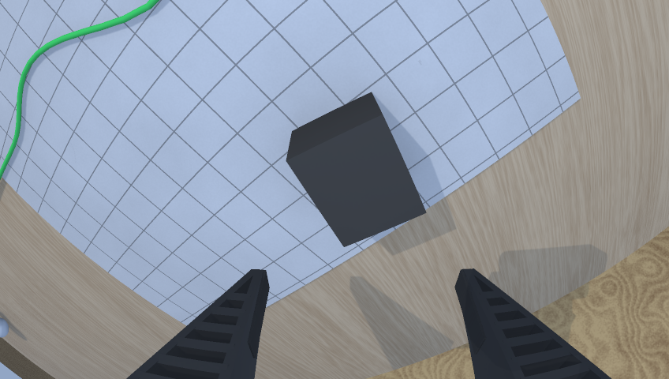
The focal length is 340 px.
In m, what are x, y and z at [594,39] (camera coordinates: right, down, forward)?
(0.119, -0.069, 0.111)

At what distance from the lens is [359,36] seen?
0.114 m

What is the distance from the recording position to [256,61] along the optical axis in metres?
0.118

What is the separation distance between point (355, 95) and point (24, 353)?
50.9 centimetres

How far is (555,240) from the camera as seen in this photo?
6.94 inches

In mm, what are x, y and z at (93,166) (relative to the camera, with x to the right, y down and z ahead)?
(-119, -12, 137)

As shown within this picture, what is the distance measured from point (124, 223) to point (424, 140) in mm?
157

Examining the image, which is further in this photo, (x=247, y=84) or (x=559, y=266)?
(x=559, y=266)

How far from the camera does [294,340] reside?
8.51 inches

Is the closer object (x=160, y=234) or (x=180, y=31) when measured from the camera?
(x=180, y=31)

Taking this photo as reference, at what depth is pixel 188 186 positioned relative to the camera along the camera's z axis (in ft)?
0.478

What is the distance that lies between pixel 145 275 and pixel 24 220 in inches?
3.89

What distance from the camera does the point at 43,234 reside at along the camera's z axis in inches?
6.37

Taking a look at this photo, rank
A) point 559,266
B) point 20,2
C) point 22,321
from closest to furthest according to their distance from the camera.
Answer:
point 20,2 < point 559,266 < point 22,321

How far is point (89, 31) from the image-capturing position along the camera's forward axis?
101 millimetres

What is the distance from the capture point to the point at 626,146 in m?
0.142

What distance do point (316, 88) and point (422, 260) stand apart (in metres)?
0.109
